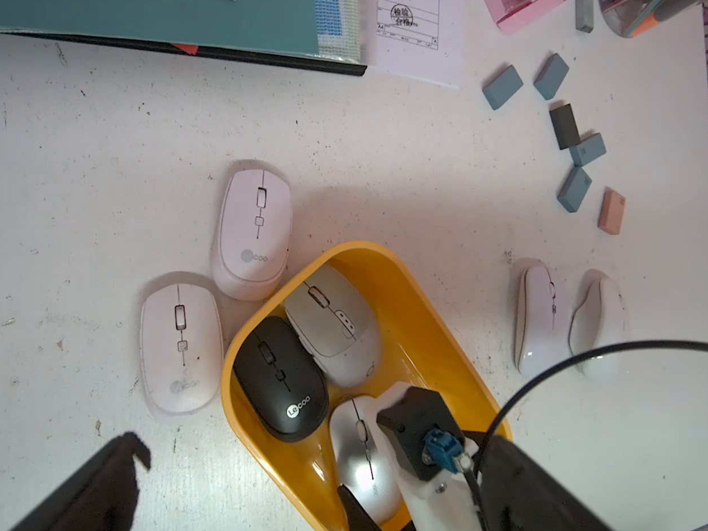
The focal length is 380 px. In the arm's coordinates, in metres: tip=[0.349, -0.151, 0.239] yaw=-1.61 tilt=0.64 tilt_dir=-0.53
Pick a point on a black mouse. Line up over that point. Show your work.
Black mouse: pixel (278, 375)
Spot straight below the gripper: (217, 341)
Error right in the picture: about 0.047 m
Error up in the picture: about -0.027 m
Picture right, in the arm's axes = (cos(yaw), sin(yaw)) = (cos(-1.61), sin(-1.61)) = (-0.039, -0.999)
Picture up, in the arm's axes = (-sin(yaw), cos(yaw)) = (0.999, -0.039)
Move = error right * picture right + error up * picture up = 0.047 * (-0.039, -0.999) + (-0.027) * (0.999, -0.039) = (-0.029, -0.046) m
Target = tip + move = (0.349, -0.151) + (-0.029, -0.046) = (0.320, -0.197) m
Distance to move = sqrt((-0.029)^2 + (-0.046)^2) = 0.054 m
Lined up before moving (within 0.02 m)? 0.054 >= 0.02, so no
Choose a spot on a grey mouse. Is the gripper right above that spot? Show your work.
Grey mouse: pixel (365, 472)
Spot straight below the gripper: (217, 341)
Error right in the picture: about 0.118 m
Error up in the picture: about -0.103 m
Picture right, in the arm's axes = (cos(yaw), sin(yaw)) = (cos(-1.61), sin(-1.61)) = (-0.039, -0.999)
Picture up, in the arm's axes = (-sin(yaw), cos(yaw)) = (0.999, -0.039)
Move = error right * picture right + error up * picture up = 0.118 * (-0.039, -0.999) + (-0.103) * (0.999, -0.039) = (-0.107, -0.114) m
Target = tip + move = (0.349, -0.151) + (-0.107, -0.114) = (0.242, -0.265) m
Distance to move = sqrt((-0.107)^2 + (-0.114)^2) = 0.156 m
Lined up (within 0.02 m)? 0.156 >= 0.02, so no
